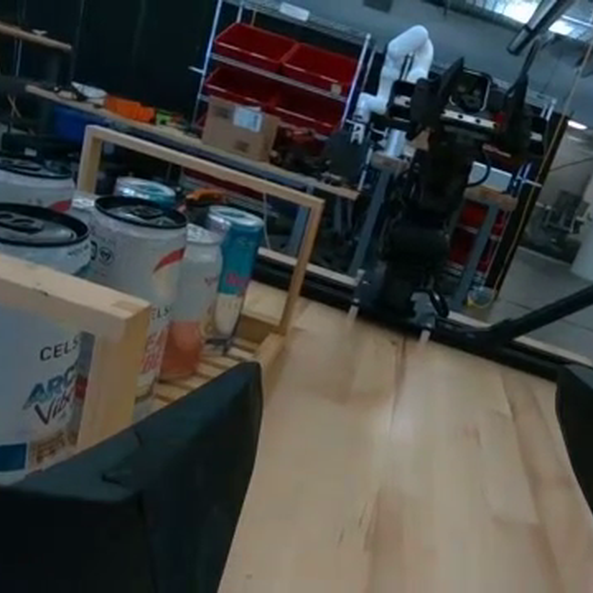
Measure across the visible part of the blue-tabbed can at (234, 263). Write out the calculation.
Physical span ≈ 12.2 cm
Endpoints: (234, 208), (234, 333)
Span in the image = 333 − 208 = 125 px
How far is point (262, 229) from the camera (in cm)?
49.8
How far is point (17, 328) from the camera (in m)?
0.238
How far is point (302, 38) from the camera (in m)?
3.197
